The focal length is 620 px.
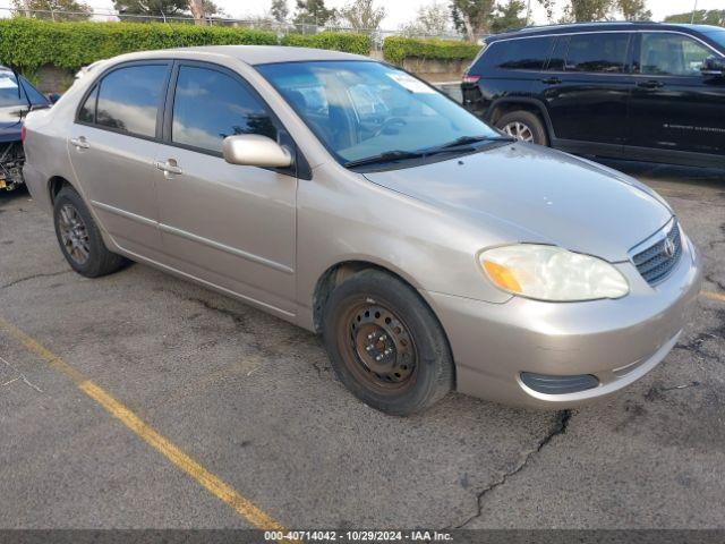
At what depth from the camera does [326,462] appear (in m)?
2.65

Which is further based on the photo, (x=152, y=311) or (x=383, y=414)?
(x=152, y=311)

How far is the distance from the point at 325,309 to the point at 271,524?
1.07 metres

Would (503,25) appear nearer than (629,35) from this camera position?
No

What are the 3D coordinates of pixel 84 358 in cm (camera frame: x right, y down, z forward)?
(-158, 49, 355)

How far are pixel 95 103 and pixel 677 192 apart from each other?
6.04 m

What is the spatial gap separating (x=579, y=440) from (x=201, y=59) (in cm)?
289

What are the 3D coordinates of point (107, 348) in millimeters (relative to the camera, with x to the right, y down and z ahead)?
(-1501, 449, 3670)

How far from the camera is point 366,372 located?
3004mm

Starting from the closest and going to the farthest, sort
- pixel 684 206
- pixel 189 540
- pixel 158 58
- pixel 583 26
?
pixel 189 540 < pixel 158 58 < pixel 684 206 < pixel 583 26

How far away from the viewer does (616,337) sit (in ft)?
8.04

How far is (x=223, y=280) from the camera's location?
363 cm

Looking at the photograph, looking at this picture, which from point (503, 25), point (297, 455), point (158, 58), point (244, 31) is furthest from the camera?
point (503, 25)

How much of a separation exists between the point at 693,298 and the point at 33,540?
294cm

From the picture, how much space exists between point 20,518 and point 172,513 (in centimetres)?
57

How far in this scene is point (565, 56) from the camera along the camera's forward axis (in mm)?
7691

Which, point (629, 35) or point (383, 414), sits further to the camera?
point (629, 35)

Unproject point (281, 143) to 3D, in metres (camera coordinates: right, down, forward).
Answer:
(-0.41, -0.64, 3.13)

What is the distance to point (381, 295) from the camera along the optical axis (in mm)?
2750

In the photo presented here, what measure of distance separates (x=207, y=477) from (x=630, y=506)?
1672 millimetres

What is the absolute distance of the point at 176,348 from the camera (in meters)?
3.67

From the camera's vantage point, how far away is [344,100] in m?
3.49

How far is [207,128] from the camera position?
3527 mm
